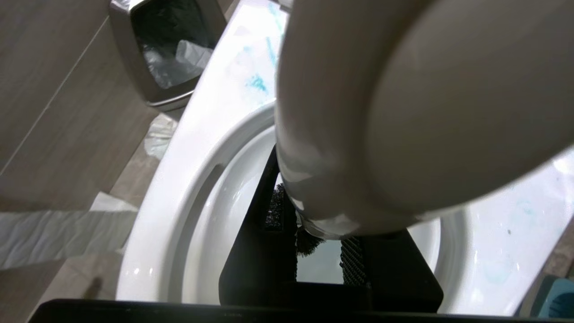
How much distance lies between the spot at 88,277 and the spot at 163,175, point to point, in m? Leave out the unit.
0.651
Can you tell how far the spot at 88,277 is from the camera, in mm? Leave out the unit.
750
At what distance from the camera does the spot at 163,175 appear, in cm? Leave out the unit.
31.6
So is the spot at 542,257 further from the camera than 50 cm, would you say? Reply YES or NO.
NO.
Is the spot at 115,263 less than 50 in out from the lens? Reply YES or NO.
YES.
